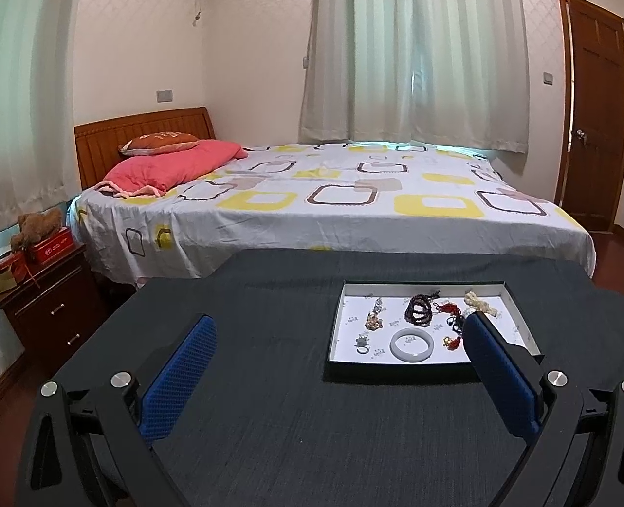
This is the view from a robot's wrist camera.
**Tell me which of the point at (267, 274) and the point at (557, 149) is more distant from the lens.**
the point at (557, 149)

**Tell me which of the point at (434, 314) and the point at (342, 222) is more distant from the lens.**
the point at (342, 222)

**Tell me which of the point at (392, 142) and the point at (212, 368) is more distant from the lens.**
the point at (392, 142)

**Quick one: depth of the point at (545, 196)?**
182.2 cm

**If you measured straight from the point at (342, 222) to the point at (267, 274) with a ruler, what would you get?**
24.7 cm

